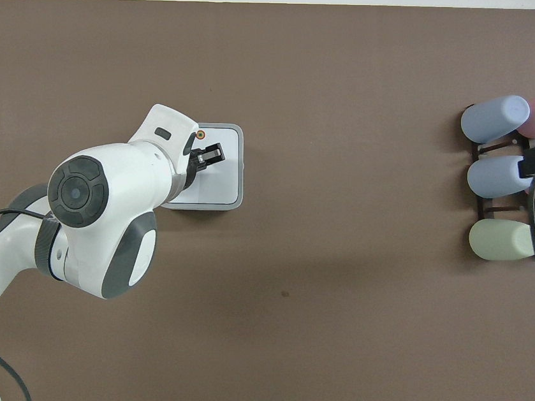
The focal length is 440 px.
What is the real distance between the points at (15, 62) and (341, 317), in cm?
83.3
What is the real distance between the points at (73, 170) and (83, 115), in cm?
48.6
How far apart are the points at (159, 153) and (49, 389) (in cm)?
57.1
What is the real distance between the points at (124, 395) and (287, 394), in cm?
30.9
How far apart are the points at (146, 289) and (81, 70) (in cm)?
46.5
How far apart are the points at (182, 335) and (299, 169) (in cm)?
39.7
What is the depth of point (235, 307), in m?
0.848
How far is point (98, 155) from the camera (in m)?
0.446
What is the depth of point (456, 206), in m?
0.877
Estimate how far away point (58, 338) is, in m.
0.833
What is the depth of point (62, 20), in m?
0.925
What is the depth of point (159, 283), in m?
0.850
